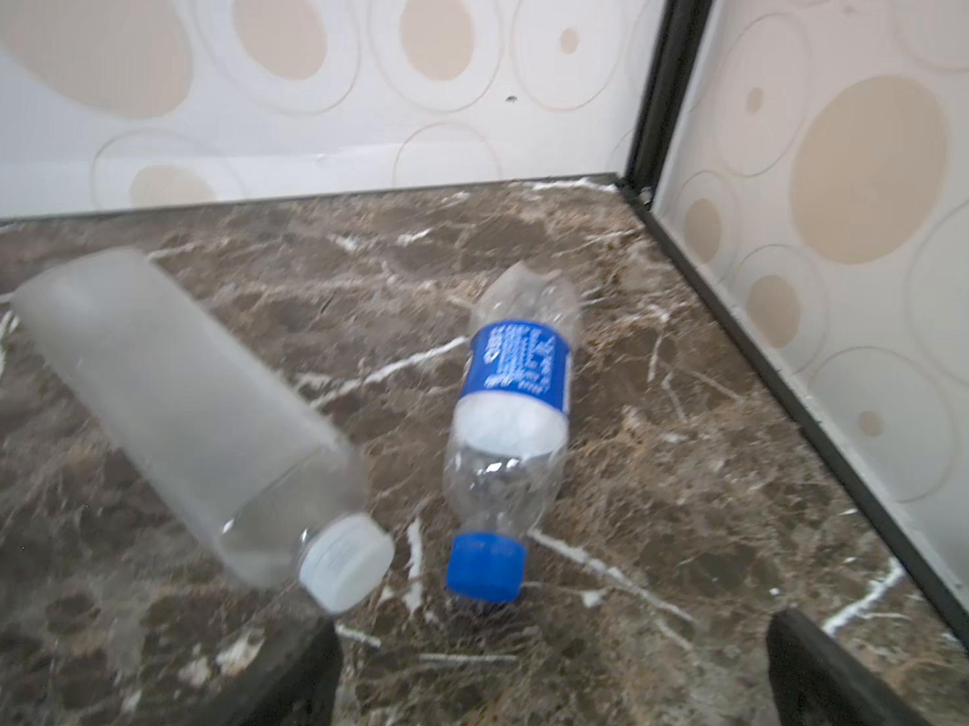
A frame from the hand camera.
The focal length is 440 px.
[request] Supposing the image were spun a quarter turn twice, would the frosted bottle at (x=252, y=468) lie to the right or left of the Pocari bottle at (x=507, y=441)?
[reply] Right.
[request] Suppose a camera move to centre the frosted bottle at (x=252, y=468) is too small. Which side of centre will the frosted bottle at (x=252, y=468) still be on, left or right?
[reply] Left.
